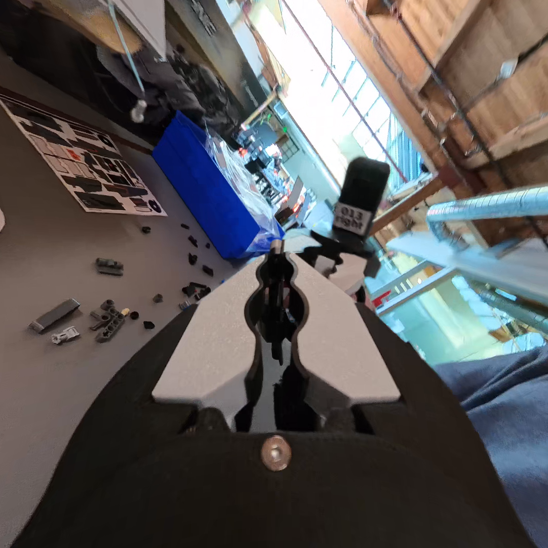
> Less than 200 centimetres from the camera: is that where point (508, 318) is? True or false?
False.
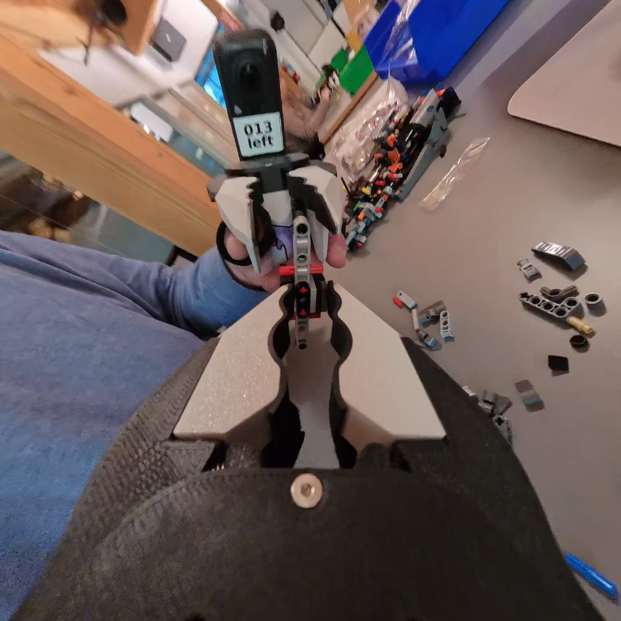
> Less than 200 centimetres from the camera: is that where point (276, 23) is? True or false?
False.
